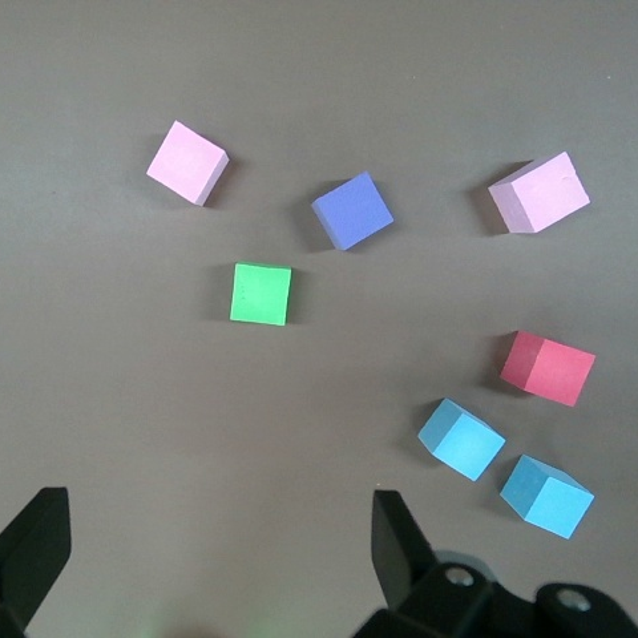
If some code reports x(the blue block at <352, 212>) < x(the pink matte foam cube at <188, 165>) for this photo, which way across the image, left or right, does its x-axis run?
left
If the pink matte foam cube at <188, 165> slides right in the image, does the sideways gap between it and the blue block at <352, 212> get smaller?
yes
